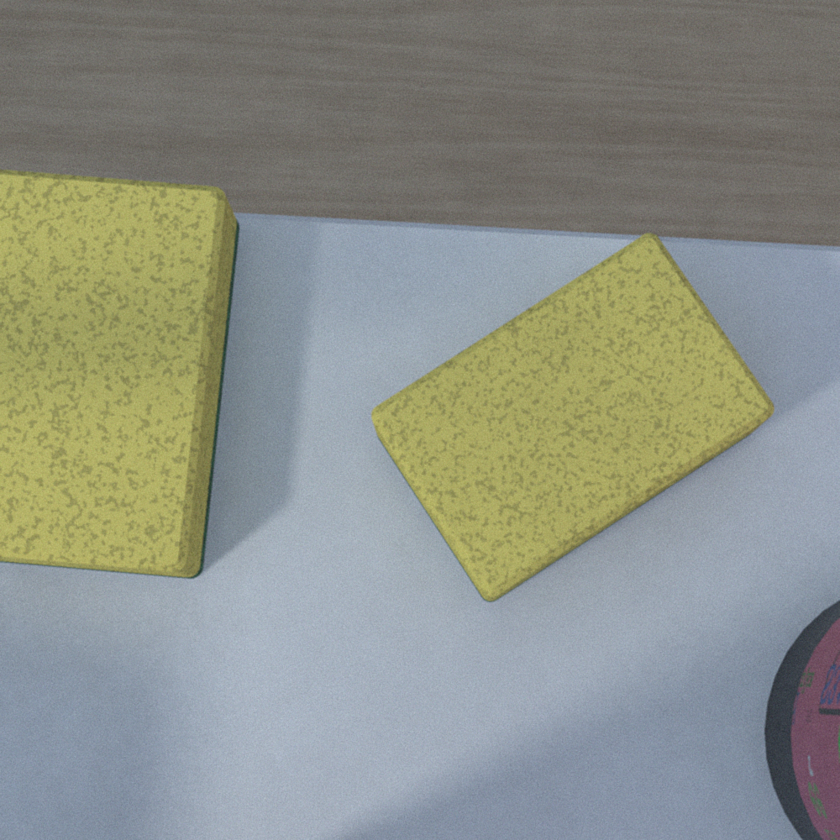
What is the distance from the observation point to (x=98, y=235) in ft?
1.557

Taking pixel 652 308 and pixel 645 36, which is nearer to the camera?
pixel 652 308

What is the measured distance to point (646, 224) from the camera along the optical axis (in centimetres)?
118.9

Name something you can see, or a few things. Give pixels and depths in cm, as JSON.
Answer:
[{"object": "sponge", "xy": [570, 416], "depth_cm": 46.2}]

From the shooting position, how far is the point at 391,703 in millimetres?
487

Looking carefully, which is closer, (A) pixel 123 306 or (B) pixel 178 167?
(A) pixel 123 306

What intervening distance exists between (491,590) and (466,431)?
1.67 inches

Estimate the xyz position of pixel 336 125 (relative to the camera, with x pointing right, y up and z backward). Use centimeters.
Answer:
(-5.7, 20.2, -120.4)

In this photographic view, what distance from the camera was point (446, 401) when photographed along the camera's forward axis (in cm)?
46.3

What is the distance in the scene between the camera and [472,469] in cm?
46.0

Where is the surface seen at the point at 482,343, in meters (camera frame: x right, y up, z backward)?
(0.017, 0.020, -0.466)

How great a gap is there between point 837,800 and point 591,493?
4.09 inches

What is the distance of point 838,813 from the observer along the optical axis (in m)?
0.400

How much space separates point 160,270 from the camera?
0.473 m

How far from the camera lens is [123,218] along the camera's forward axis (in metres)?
0.475

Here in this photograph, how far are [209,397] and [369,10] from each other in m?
0.789

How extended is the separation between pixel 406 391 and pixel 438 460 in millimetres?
21

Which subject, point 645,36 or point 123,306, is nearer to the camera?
point 123,306
